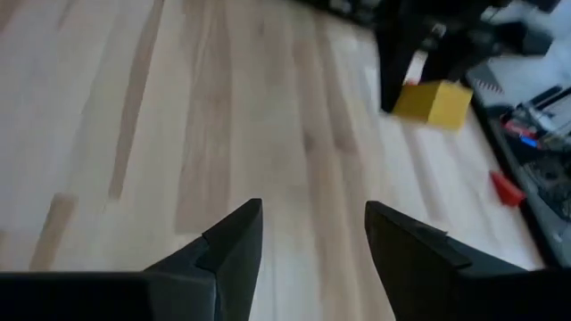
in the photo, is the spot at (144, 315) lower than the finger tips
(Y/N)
Y.
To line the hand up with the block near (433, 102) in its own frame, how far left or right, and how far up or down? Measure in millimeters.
right: 94; up: 21
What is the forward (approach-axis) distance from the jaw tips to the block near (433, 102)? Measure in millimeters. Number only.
120
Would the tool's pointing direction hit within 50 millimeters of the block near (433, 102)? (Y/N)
N.
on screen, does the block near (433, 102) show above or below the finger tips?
Above.
